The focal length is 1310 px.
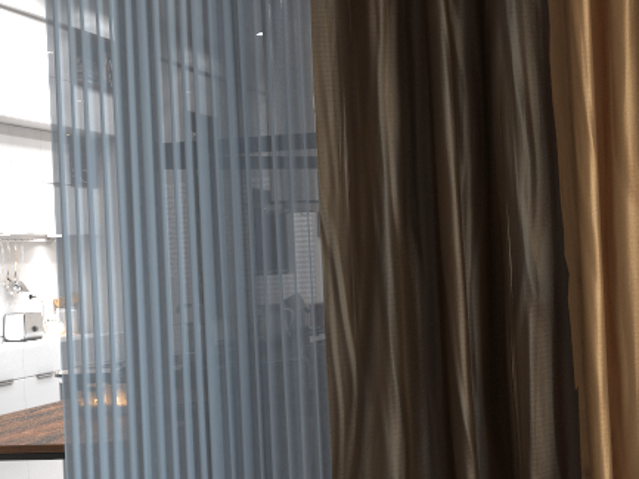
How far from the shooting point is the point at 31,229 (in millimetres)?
8989

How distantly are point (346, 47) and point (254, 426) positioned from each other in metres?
0.67

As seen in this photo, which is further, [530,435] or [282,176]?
[282,176]

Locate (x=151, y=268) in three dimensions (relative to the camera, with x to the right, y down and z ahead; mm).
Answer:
(-288, 51, 2316)

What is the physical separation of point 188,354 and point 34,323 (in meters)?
7.17

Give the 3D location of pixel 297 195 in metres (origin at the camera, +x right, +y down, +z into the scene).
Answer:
(-0.04, -0.08, 2.24)

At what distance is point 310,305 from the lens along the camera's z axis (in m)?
2.26

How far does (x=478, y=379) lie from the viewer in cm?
211

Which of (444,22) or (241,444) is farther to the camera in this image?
(241,444)

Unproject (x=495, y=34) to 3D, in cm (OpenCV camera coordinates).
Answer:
(28, -33, 207)

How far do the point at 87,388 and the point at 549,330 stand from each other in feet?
2.72

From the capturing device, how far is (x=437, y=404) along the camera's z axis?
2.10 meters

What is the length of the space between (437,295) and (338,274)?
0.54 feet

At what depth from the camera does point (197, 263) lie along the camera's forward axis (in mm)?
2297

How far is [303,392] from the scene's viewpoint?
223 cm

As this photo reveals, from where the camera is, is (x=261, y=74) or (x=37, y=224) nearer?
(x=261, y=74)

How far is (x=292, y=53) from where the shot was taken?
2.25 m

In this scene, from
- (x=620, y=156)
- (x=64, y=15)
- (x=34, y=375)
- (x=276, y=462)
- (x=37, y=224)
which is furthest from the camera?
(x=37, y=224)

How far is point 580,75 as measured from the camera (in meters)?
2.01

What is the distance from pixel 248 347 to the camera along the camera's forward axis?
7.47 ft

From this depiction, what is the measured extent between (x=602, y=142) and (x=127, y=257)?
0.85m

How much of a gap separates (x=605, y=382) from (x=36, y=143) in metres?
7.54

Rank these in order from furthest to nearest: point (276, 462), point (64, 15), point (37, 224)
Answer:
point (37, 224) > point (64, 15) > point (276, 462)
